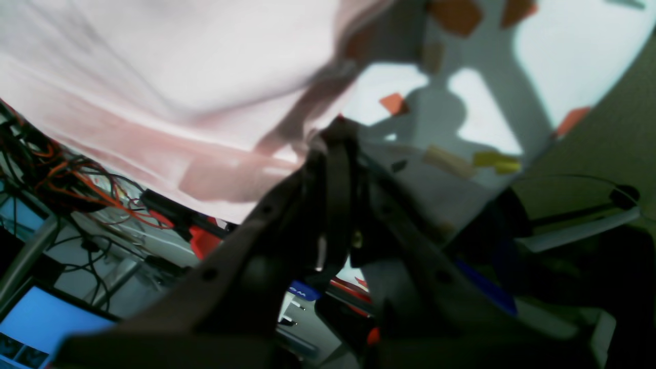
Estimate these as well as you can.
What's the 3D distance the spot at (183, 301) to the spot at (213, 268)? Roughly is fine.
approx 1 centimetre
Find the distance between the spot at (183, 301) and the camera. Roughly is fine.
6 centimetres.
From the viewpoint of this shot, is the spot at (213, 268) under 16 centimetres away?
Yes.
